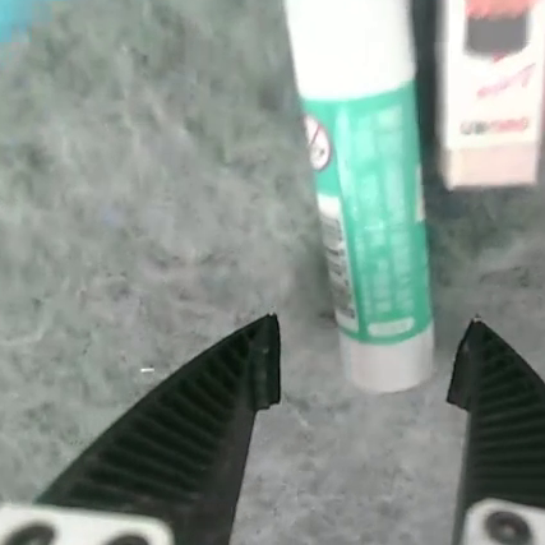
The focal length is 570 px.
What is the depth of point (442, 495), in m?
0.158
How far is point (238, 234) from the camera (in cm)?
12.6
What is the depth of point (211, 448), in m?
0.094
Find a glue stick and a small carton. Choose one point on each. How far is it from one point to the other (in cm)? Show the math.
Glue stick: pixel (364, 194), depth ≈ 10.3 cm
Small carton: pixel (498, 55), depth ≈ 9.5 cm
Offset across the image ≈ 3.1 cm
Depth offset = 10.3 - 9.5 = 0.8 cm
Distance = sqrt(offset across the image^2 + depth offset^2) = sqrt(3.1^2 + 0.8^2) = 3.2 cm
